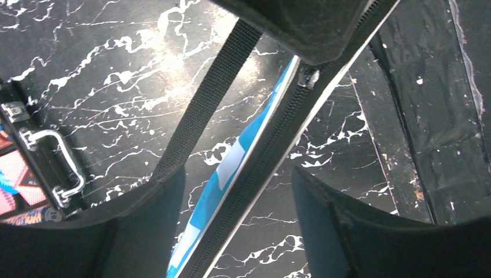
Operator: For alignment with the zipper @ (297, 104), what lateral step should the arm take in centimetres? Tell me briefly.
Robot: Looks like 2.9 centimeters right.
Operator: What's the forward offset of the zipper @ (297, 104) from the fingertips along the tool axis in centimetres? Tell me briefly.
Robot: About 0.9 centimeters.
